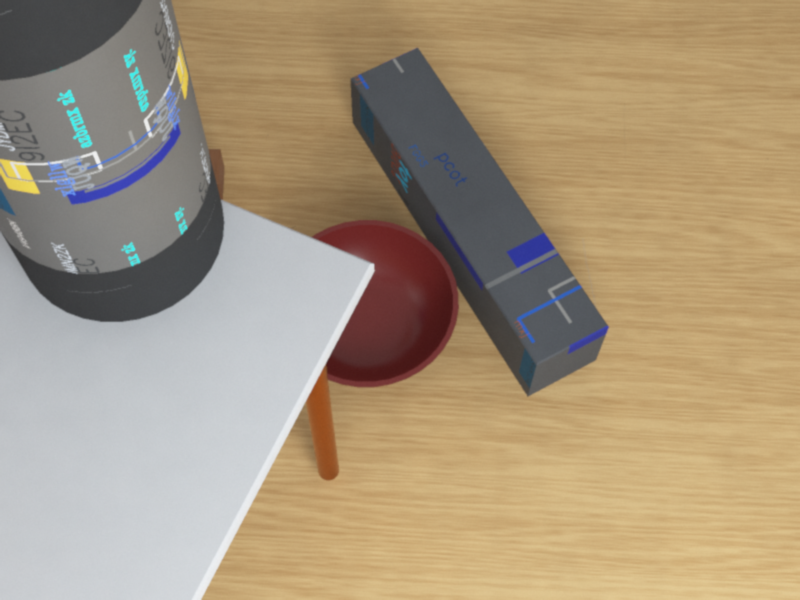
In terms of distance to the camera, which is greater: the point at <335, 389> or the point at <113, 344>?
(A) the point at <335, 389>
(B) the point at <113, 344>
(A)
How far is the box seen at <476, 222> from where the picture was taken?
(A) 26 in
(B) 17 in
(C) 40 in
(D) 11 in
(A)
What's the range from the camera to the bowl seen at <392, 305>?
(A) 54 in
(B) 27 in
(C) 109 in
(B)
